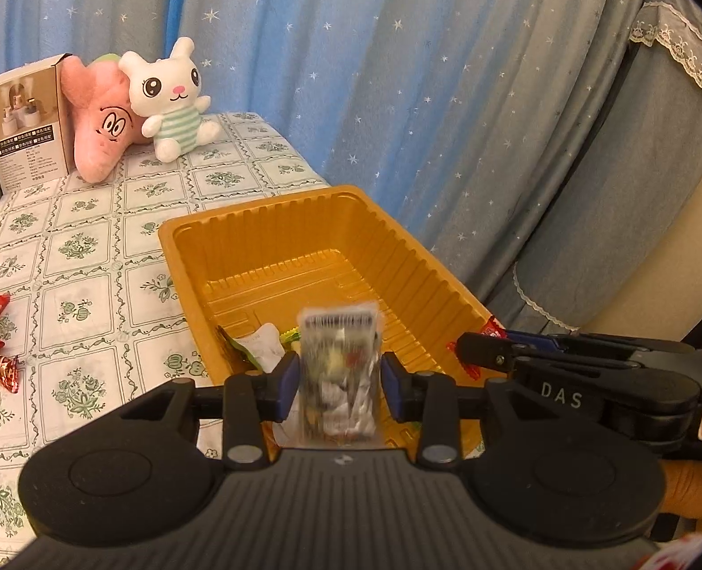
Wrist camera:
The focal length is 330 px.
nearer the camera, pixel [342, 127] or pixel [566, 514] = Pixel [566, 514].
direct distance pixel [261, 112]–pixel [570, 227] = 965 millimetres.
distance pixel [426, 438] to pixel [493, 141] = 1051 millimetres.
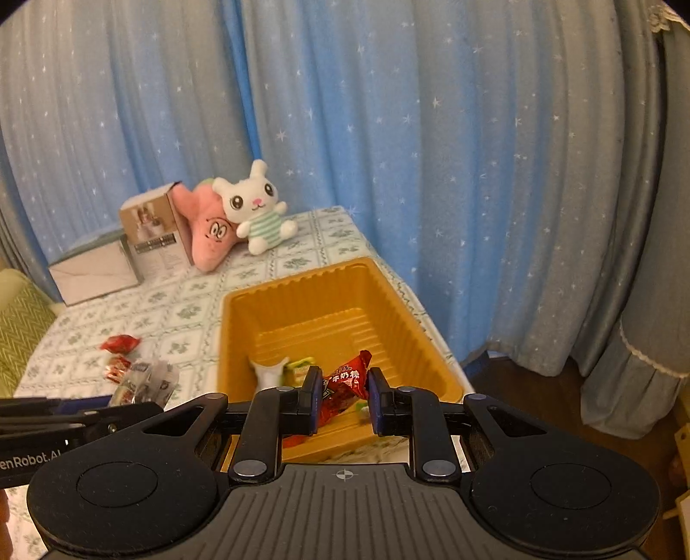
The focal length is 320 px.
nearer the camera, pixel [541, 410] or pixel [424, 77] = Pixel [424, 77].
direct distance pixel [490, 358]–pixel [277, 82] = 1298 millimetres.
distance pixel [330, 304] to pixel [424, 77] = 648 millimetres.
